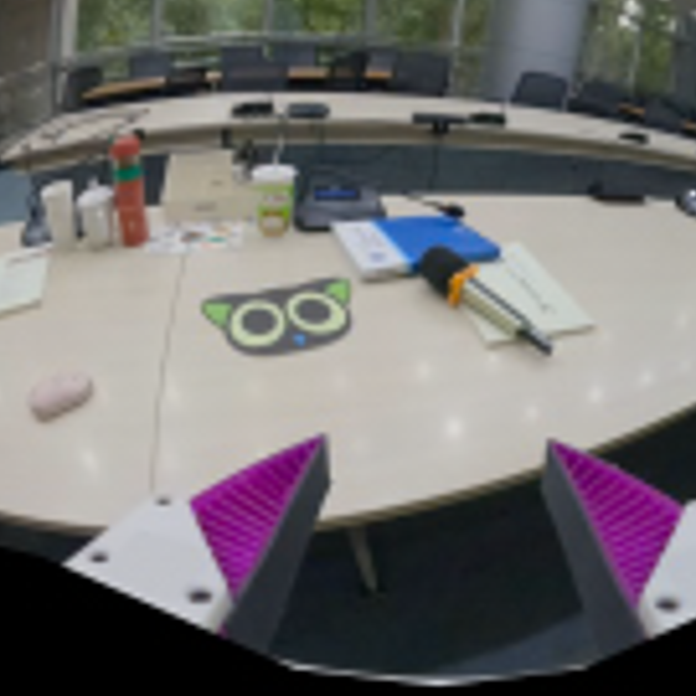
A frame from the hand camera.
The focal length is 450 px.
viewer distance to the cup located at <275, 193> = 83.1 cm
Distance (the spot at <533, 116>, the large white table located at <636, 332>) = 236.4 cm
Euclidean distance the cup located at <275, 193> to the spot at <409, 79> = 287.4 cm
the large white table located at <636, 332> camera distance = 67.7 cm
